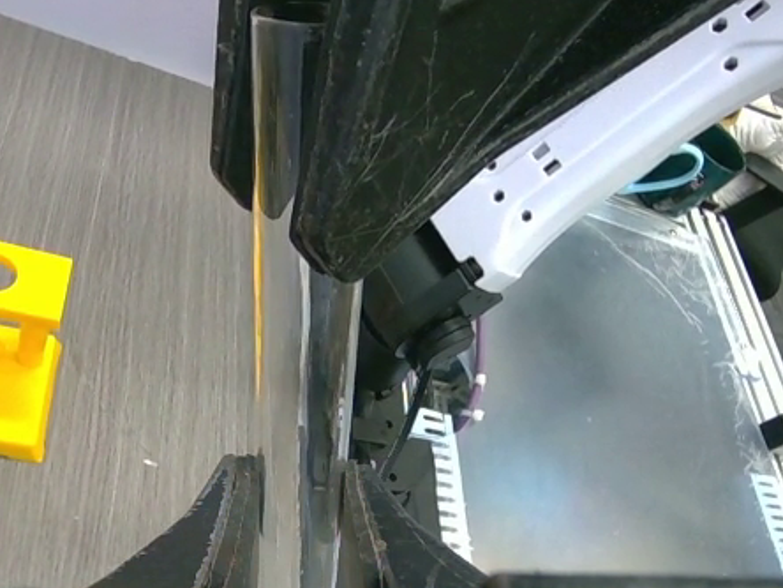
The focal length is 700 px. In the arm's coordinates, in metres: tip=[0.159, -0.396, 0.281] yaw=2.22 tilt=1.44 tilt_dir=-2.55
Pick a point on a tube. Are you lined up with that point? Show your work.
Tube: pixel (307, 315)
Going straight down, the gripper lands at: (300, 473)
Offset right in the picture ≈ -0.013 m
Offset up in the picture ≈ 0.012 m
Picture right, in the arm's axes = (cos(yaw), sin(yaw)) = (cos(2.22), sin(2.22)) = (-0.605, 0.797)
Picture up, in the arm's axes = (-sin(yaw), cos(yaw)) = (-0.797, -0.605)
Move = offset right × picture right + offset up × picture up = -0.013 × (-0.605, 0.797) + 0.012 × (-0.797, -0.605) = (-0.002, -0.018) m
Goal = tip + move = (0.159, -0.396) + (-0.002, -0.018) = (0.157, -0.414) m
Length of the move = √((-0.002)² + (-0.018)²) = 0.018 m
Lined up (within 0.02 m)? 0.018 < 0.02, so yes
